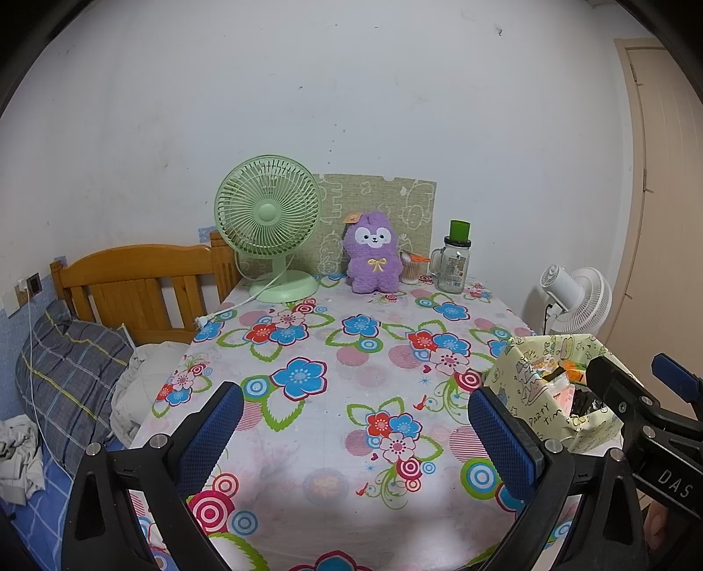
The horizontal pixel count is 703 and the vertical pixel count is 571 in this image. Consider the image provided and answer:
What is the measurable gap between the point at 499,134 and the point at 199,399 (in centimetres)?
99.9

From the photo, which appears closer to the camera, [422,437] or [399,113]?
[422,437]

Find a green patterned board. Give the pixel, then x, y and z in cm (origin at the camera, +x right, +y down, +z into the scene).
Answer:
(395, 202), at (11.6, -29.5, 71.8)

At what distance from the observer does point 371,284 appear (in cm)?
66.1

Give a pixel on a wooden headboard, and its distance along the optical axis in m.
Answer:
[135,281], 0.685 m

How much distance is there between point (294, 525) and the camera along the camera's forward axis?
19.1 cm

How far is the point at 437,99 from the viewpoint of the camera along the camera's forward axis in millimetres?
578

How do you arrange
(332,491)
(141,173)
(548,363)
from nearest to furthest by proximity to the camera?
(332,491) → (548,363) → (141,173)

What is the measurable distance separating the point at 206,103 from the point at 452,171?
749 mm

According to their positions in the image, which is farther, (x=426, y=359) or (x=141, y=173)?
(x=141, y=173)

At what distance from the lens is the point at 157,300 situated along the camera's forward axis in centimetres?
73.3

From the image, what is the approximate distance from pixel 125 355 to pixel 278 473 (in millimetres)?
800

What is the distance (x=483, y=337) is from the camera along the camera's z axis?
1.638 feet

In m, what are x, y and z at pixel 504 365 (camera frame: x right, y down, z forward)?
(0.196, 0.076, 0.308)

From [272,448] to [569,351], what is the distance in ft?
1.465

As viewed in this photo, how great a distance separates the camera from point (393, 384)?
15.08 inches

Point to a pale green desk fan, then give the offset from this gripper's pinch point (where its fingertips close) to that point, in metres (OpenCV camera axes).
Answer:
(269,219), offset (-0.162, -0.203, 0.351)

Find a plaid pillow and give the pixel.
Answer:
(70, 374)

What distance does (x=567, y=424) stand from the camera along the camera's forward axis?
0.591ft

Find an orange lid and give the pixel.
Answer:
(419,258)

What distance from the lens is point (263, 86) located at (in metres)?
0.524

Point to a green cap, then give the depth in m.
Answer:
(460, 231), 0.629 m

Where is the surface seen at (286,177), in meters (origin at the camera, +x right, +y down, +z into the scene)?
(-0.131, -0.250, 0.468)
